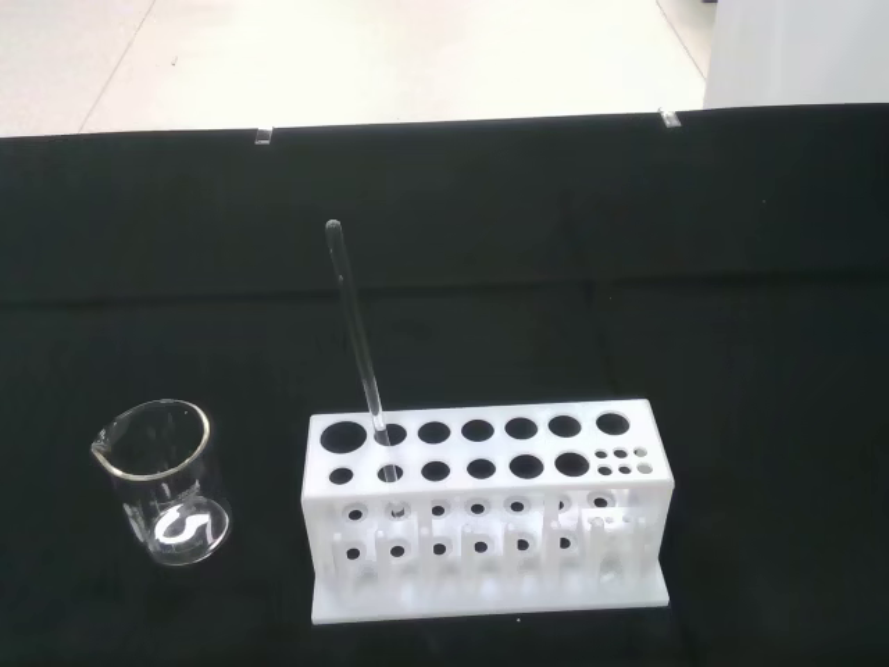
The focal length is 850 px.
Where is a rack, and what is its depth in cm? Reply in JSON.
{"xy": [486, 514], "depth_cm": 54.0}
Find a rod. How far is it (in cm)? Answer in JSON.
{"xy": [357, 334], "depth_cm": 49.5}
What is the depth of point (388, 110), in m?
2.417
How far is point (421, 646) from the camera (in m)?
0.533
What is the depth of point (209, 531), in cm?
57.5
